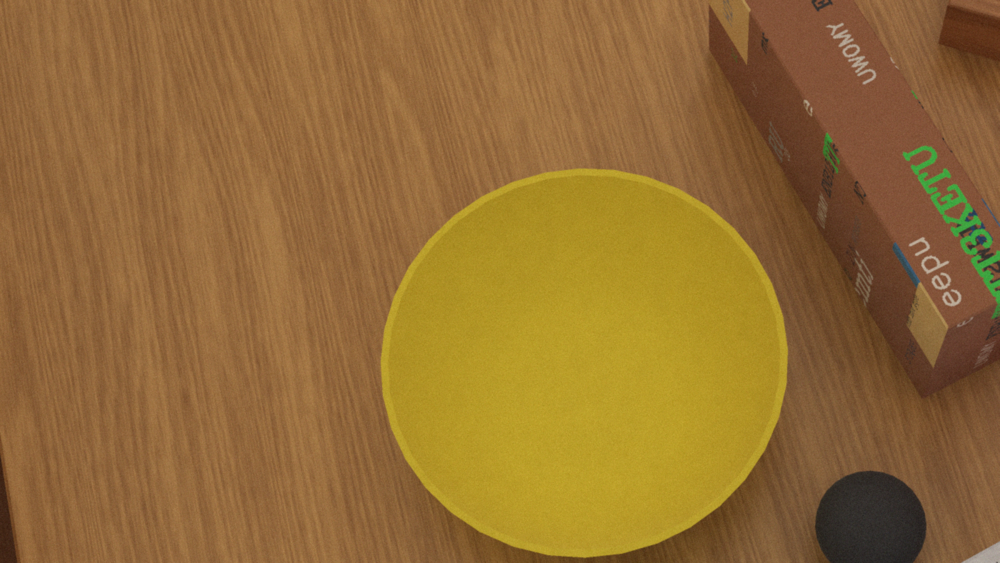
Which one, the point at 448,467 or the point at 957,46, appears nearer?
the point at 448,467

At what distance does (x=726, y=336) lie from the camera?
783 millimetres

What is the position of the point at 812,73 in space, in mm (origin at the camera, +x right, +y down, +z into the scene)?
(121, -80, 739)

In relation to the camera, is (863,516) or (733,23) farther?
(733,23)

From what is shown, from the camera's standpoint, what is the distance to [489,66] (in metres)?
0.86

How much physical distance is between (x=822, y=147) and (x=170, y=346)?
0.29 m

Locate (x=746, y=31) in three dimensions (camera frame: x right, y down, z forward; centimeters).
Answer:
(10.0, -10.1, 77.0)

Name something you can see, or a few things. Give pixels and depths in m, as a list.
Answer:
- bowl [584,362]: 0.801 m

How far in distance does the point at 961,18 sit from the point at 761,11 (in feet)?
0.36

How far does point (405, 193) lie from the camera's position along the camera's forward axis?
84.0 cm

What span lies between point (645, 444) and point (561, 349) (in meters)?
0.05

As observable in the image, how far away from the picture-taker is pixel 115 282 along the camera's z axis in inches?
33.07

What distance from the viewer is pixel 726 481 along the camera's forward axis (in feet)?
2.43

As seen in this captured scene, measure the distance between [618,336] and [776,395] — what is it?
0.283 ft

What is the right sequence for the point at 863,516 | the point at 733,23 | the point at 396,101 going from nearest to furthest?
1. the point at 863,516
2. the point at 733,23
3. the point at 396,101

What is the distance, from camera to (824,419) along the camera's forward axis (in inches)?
30.94

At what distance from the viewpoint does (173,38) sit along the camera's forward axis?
879 mm

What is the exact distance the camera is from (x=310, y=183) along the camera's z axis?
0.85 m
